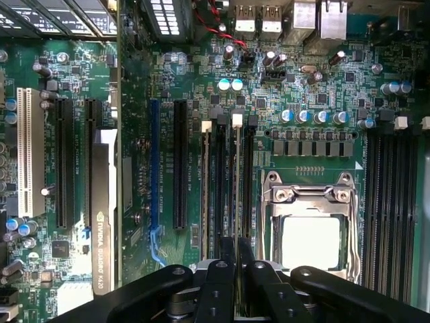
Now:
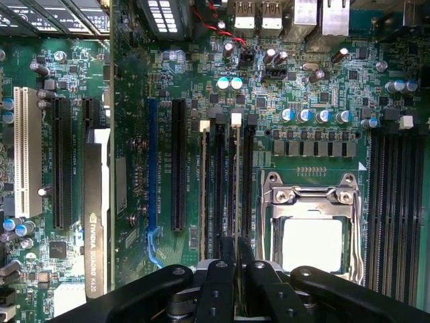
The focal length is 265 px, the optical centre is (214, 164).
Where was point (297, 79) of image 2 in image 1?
[296, 81]
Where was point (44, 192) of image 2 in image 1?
[47, 192]
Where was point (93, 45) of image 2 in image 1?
[95, 46]
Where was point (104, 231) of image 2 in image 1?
[111, 230]
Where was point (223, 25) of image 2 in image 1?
[224, 28]
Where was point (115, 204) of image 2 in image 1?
[122, 203]
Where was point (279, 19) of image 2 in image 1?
[279, 22]
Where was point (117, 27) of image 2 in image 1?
[123, 31]
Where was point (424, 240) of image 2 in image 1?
[418, 237]
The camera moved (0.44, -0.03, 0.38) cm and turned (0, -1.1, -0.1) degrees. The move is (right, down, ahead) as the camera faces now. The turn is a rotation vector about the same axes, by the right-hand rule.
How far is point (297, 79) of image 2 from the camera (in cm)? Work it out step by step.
Same point in image 1: (296, 81)
Lens distortion: small
Without the rotation = (296, 81) rotated by (0, 1.1, 0.1) degrees = (302, 81)
Shift in x = 302 - 297 = 5 px, too small to triangulate
Estimated depth ≈ 18.9 cm
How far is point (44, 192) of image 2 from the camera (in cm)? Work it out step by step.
Same point in image 1: (47, 192)
Lens distortion: small
Without the rotation = (47, 192) rotated by (0, 1.1, 0.1) degrees = (54, 191)
Shift in x = 54 - 44 = 10 px
Pixels from centre = 54 - 214 = -160 px
Depth = (focal length · move right - pixels from centre · move ahead) / shift = (265 · 0.44 - (-160) · 0.38) / 10 = (116.6 - (-60.8)) / 10 = 177.4 / 10 = 17.7 cm
